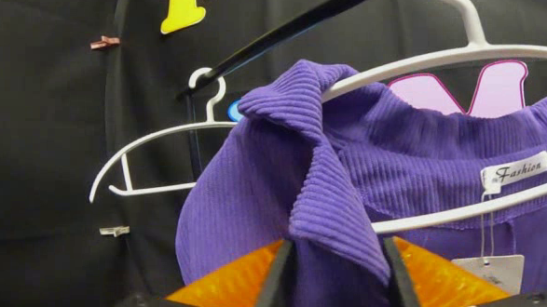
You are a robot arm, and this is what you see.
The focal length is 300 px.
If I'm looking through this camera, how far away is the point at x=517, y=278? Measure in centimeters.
Depth: 13.8 centimeters.
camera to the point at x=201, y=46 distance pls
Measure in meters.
About 0.811 meters.
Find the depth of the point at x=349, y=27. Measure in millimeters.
I'd say 656 millimeters.
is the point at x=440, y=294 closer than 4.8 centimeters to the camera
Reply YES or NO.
NO
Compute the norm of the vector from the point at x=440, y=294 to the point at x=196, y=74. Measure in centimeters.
Best guess: 44.2 centimeters.
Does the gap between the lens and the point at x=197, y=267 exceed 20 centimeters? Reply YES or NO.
NO
